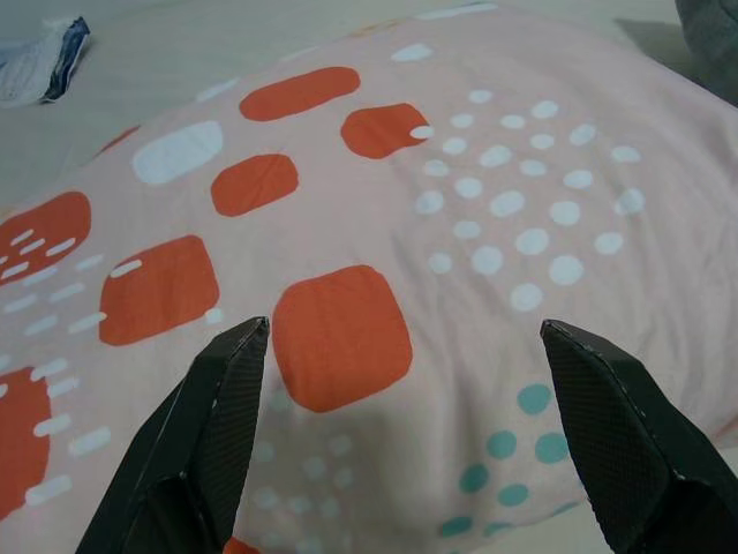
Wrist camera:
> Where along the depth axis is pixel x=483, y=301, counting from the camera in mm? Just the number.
205
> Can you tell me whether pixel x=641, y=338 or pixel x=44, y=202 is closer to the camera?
pixel x=641, y=338
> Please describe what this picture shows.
Two dark gripper fingers are positioned over a pale pink fabric item printed with orange-red patches and white and teal spots, which lies on a light surface.
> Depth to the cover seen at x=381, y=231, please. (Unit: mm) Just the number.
222
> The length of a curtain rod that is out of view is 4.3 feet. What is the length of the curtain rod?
The curtain rod is 4.3 feet long.
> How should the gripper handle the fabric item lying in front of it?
It should pinch a loose fold of the fabric gently and lift it slowly to avoid snagging or tearing it.
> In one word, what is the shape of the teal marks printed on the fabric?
Round
